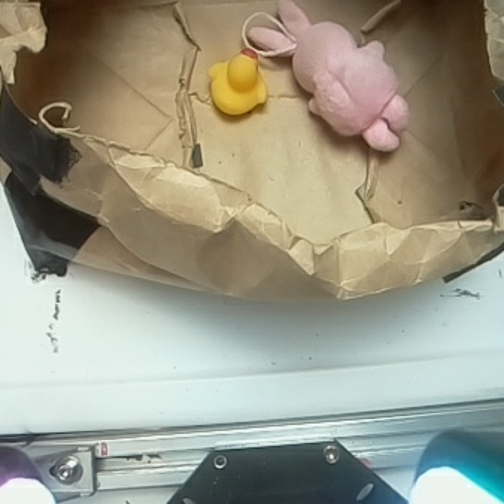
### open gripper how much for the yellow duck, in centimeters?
3.0 cm.

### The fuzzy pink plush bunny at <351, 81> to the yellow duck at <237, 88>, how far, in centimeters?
6.2 cm.

